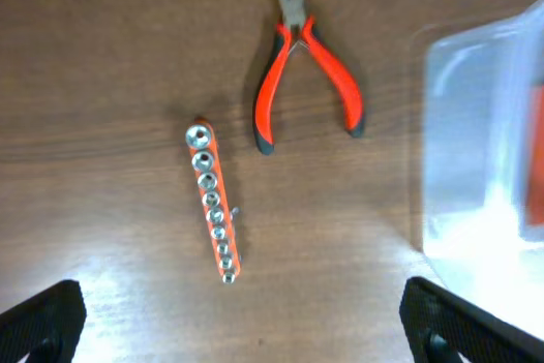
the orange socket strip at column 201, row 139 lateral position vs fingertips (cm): left by 2.8
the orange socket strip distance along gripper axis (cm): 13.7
